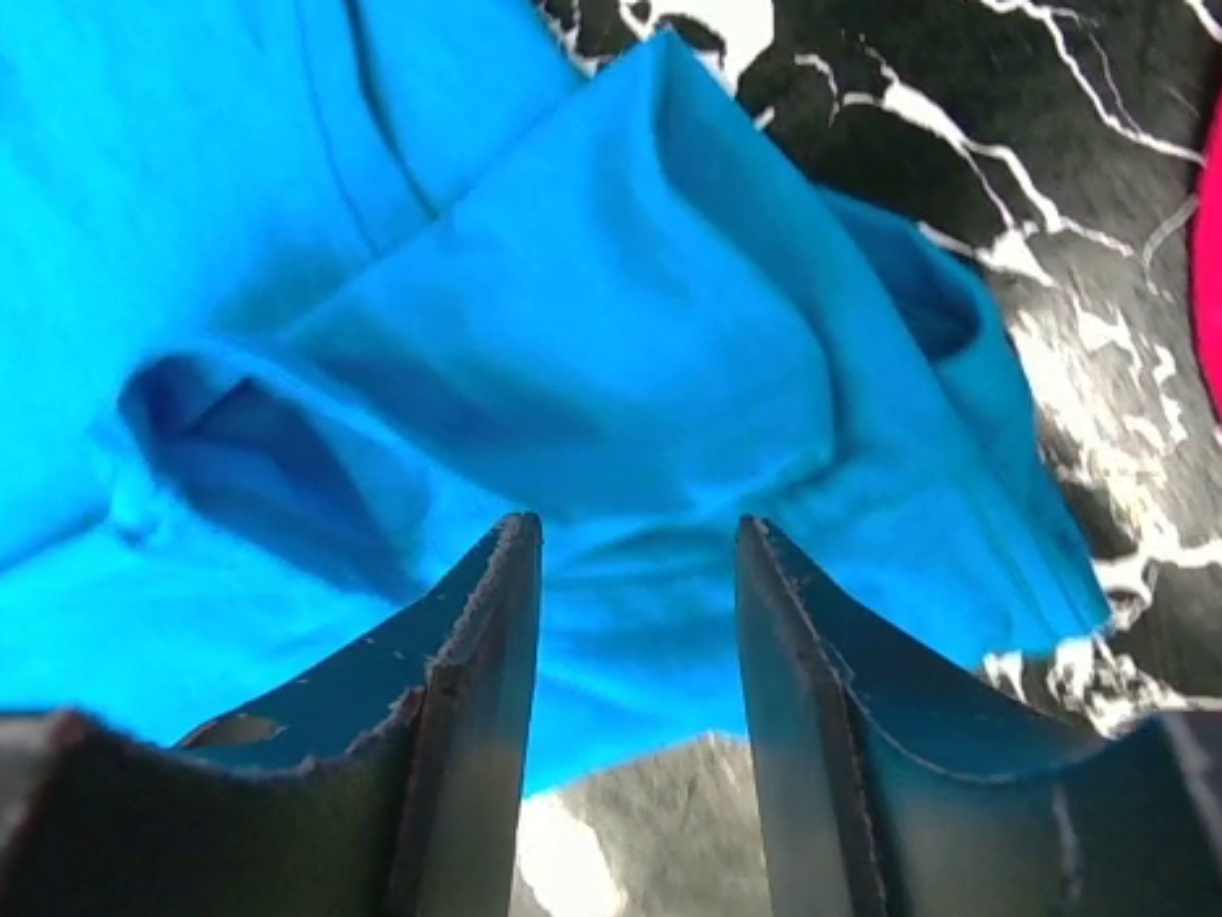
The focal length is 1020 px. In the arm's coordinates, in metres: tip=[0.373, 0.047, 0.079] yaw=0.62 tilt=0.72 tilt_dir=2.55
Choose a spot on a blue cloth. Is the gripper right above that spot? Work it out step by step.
Blue cloth: pixel (412, 282)
Spot straight below the gripper: (696, 478)
Gap right in the image ≈ -0.065 m
Gap up in the image ≈ 0.033 m
Image right, in the arm's axes = (cos(yaw), sin(yaw)) = (cos(0.62), sin(0.62)) = (0.814, 0.581)
Image up, in the arm's axes = (-sin(yaw), cos(yaw)) = (-0.581, 0.814)
Move = gap right × image right + gap up × image up = -0.065 × (0.814, 0.581) + 0.033 × (-0.581, 0.814) = (-0.072, -0.011) m
Target = tip + move = (0.373, 0.047) + (-0.072, -0.011) = (0.301, 0.036) m
Length of the move = √((-0.072)² + (-0.011)²) = 0.073 m
Lined up (within 0.02 m)? 0.073 ≥ 0.02, so no
